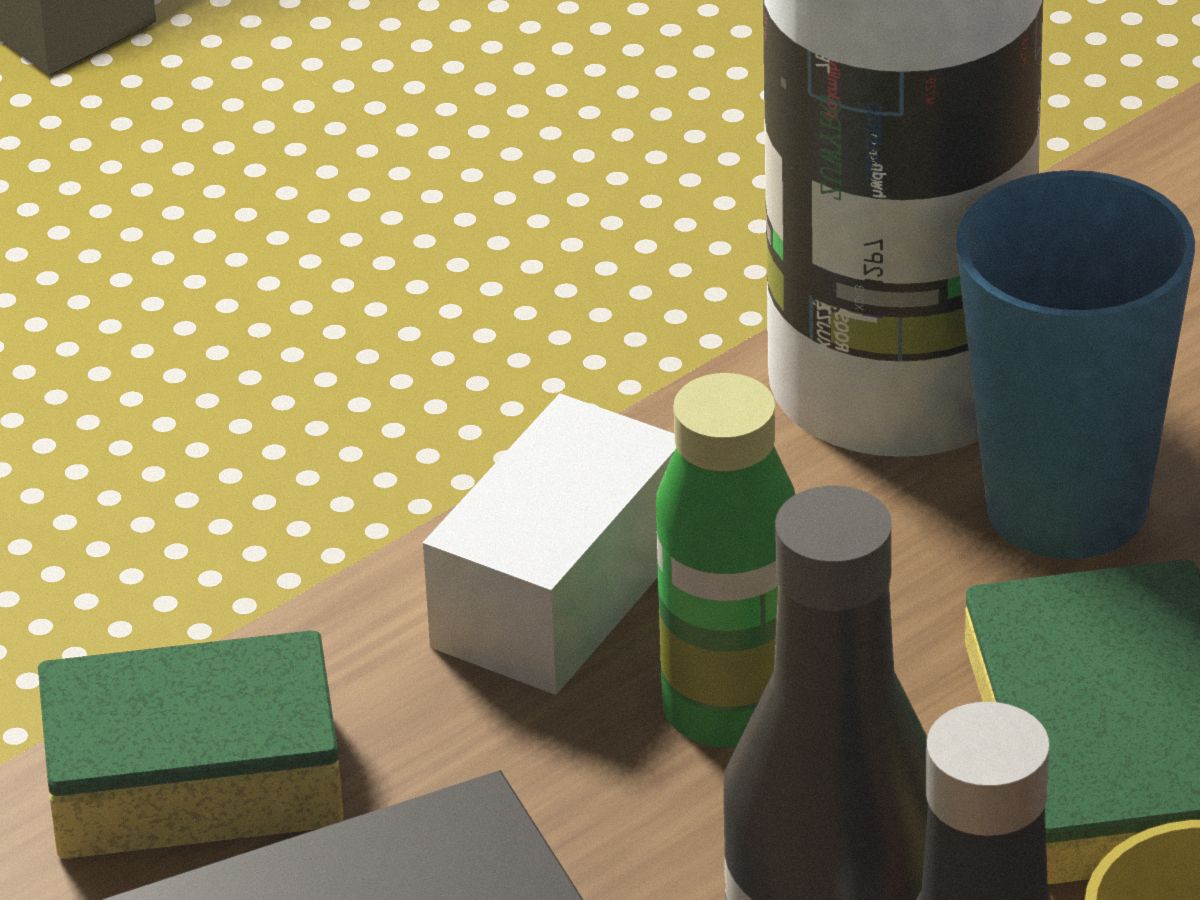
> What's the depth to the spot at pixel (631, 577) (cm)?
174
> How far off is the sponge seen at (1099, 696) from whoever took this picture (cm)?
167
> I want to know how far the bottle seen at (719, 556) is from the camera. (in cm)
165
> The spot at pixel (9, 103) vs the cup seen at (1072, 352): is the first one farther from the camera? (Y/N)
Y.
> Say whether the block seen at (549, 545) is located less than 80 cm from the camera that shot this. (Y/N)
N.
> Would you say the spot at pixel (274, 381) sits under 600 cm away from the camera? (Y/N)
Y.
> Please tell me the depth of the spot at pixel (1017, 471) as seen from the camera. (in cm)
174
